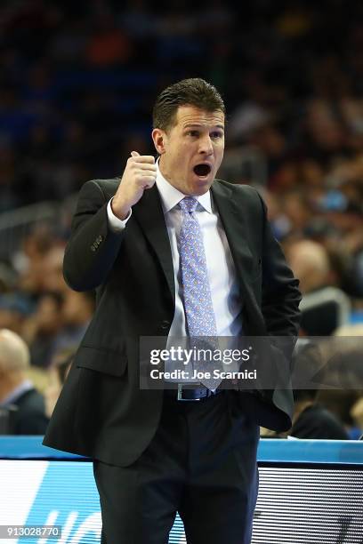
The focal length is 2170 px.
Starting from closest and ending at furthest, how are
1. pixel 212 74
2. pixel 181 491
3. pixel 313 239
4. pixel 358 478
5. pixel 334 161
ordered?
pixel 181 491
pixel 358 478
pixel 313 239
pixel 334 161
pixel 212 74

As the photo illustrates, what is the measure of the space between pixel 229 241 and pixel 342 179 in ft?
47.6

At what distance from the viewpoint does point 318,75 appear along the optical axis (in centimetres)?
2553

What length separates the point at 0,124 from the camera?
30328 millimetres

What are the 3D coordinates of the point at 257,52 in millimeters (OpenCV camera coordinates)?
(982, -2831, 28016)

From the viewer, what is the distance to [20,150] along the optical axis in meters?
29.4

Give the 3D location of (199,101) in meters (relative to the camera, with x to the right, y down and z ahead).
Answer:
(0.05, -0.47, 5.96)

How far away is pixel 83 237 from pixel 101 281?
13cm

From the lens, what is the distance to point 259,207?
6.54m

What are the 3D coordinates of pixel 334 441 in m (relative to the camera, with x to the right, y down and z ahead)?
(0.52, 0.58, 7.39)

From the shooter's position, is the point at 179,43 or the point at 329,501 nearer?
the point at 329,501

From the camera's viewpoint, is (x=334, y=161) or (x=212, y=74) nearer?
(x=334, y=161)

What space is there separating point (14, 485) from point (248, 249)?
1.91 metres

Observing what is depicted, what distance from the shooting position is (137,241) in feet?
19.8

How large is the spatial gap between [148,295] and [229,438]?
1.48 feet

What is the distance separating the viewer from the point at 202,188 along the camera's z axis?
6.06m

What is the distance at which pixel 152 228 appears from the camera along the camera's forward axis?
19.9 feet

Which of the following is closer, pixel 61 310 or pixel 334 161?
pixel 61 310

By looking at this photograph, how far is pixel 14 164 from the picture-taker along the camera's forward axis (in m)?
28.9

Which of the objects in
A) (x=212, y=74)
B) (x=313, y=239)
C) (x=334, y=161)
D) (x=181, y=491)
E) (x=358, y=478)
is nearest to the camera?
(x=181, y=491)

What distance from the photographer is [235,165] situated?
23.4 metres

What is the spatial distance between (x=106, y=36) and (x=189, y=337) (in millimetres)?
25029

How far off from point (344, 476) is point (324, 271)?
7.42m
